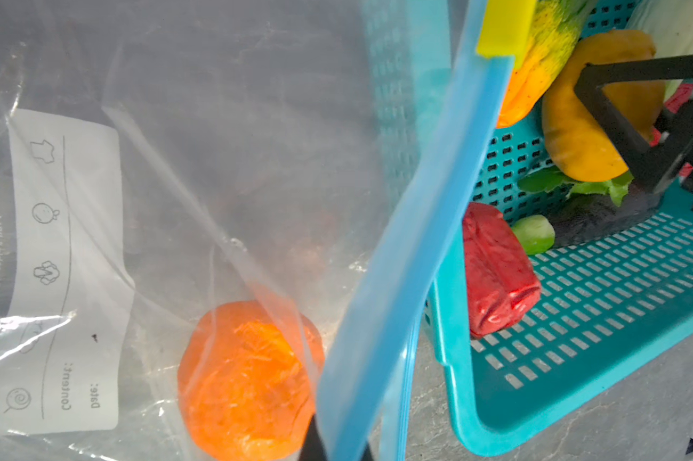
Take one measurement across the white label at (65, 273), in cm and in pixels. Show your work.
Actual size: about 15.7 cm
Edge pixels: (50, 432), (80, 121)
Size in pixels = sqrt((80 - 50)^2 + (432 - 121)^2) = 312 px
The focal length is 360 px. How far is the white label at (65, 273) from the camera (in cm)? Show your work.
Depth = focal length * actual size / size in pixels = 360 * 15.7 / 312 = 18.1 cm
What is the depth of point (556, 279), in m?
0.264
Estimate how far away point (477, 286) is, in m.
0.198
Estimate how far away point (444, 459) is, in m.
0.327
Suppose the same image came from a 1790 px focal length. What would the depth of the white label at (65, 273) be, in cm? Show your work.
Depth = focal length * actual size / size in pixels = 1790 * 15.7 / 312 = 90.1 cm
